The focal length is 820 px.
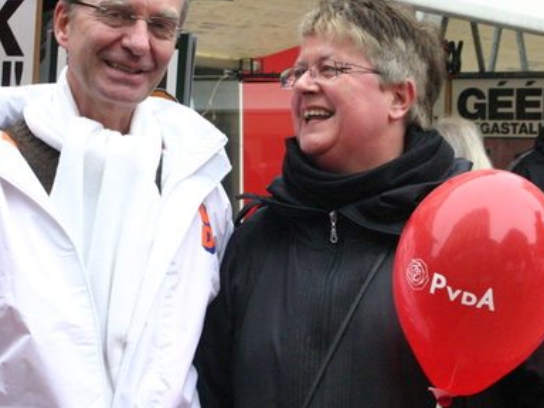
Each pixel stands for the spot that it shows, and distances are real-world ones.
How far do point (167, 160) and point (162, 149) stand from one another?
0.07 m

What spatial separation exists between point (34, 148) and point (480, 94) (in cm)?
389

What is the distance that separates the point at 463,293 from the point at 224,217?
752mm

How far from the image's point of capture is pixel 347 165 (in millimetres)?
1926

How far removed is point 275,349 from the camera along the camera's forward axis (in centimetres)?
181

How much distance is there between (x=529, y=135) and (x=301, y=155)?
12.0 feet

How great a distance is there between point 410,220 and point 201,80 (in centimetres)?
432

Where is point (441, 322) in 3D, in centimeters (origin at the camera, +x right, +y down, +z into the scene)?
(33, 23, 161)

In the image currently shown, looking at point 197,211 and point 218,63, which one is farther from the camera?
point 218,63

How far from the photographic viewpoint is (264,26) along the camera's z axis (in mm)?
5489

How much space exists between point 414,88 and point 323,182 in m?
0.33

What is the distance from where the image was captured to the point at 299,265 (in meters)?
1.88

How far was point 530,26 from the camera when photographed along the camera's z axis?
4.53 metres

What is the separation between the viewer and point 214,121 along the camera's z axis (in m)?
5.74

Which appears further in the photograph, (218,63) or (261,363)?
(218,63)

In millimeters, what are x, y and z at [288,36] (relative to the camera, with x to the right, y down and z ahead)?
(118, -1217, 5879)

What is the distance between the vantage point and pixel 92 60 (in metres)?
1.84

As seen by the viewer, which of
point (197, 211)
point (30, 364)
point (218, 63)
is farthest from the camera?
point (218, 63)

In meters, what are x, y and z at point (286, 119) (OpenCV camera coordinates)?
(0.09, -0.53, 5.15)

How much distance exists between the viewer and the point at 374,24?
1.90 m

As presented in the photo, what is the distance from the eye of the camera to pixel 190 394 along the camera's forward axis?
1.82 meters

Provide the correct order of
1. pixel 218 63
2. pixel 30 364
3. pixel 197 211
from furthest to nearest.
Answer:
pixel 218 63 > pixel 197 211 > pixel 30 364
